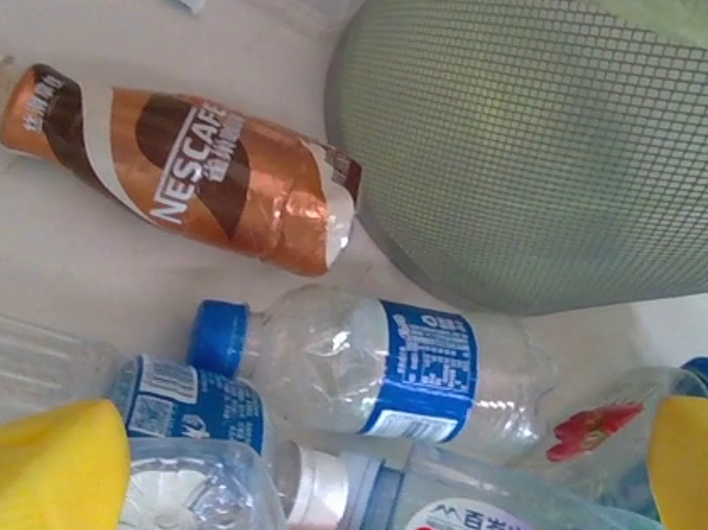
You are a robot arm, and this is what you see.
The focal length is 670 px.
Along the horizontal axis, is the gripper to the left of the brown Nescafe bottle @ (157, 162)?
1) No
2) Yes
Answer: 1) No
Quick check: if the gripper pushes 8.7 cm straight ahead, do the fingertips go beyond the brown Nescafe bottle @ (157, 162)?
1) Yes
2) No
Answer: 2) No
Along the horizontal axis, is the bin @ (646, 86) right of the end effector?
1) No
2) Yes
Answer: 2) Yes
Which vertical direction in the image should the gripper move in to line up with the bin @ (646, 86)?
1) up
2) down
Answer: 1) up
